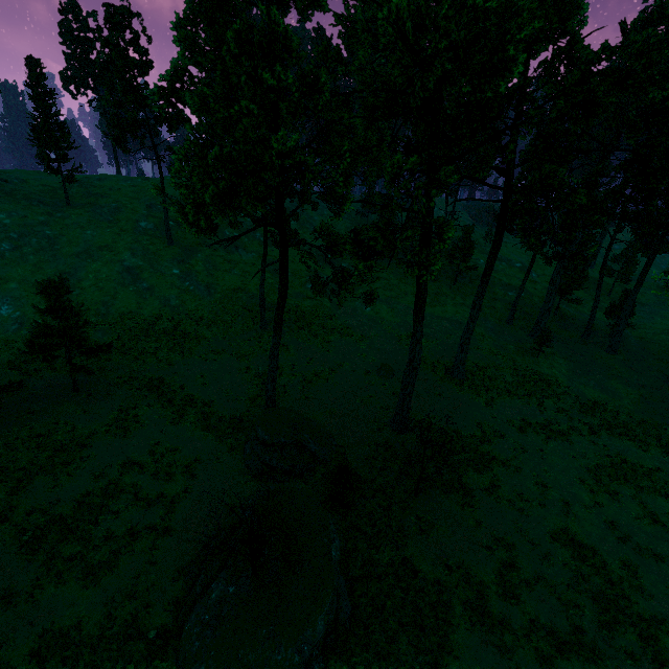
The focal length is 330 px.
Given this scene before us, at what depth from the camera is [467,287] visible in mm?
50094

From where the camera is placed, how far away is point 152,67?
120ft

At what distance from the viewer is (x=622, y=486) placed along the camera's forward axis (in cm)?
2120

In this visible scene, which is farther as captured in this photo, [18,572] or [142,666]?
[18,572]

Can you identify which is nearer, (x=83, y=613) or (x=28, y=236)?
(x=83, y=613)

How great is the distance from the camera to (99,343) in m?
31.2

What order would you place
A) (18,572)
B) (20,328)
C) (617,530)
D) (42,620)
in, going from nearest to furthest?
(42,620), (18,572), (617,530), (20,328)

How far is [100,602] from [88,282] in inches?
1294

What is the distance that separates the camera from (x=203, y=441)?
2259cm

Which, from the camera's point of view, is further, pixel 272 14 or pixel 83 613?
pixel 83 613

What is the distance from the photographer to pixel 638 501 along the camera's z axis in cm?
2028

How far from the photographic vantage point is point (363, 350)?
3438cm

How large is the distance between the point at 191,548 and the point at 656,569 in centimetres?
2315

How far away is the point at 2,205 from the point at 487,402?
59518mm

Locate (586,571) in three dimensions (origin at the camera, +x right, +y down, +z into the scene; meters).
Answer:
(12.30, 11.54, 16.30)

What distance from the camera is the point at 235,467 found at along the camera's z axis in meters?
21.0

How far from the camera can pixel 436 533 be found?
58.1 feet

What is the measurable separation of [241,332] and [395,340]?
1648 centimetres

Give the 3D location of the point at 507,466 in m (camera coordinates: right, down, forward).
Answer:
(11.44, 8.75, 22.12)

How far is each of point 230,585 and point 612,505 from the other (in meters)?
21.7

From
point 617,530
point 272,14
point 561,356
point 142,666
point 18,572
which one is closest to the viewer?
point 272,14

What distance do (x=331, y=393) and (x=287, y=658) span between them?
1768 cm

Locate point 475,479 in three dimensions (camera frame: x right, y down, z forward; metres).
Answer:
(8.87, 9.13, 21.09)
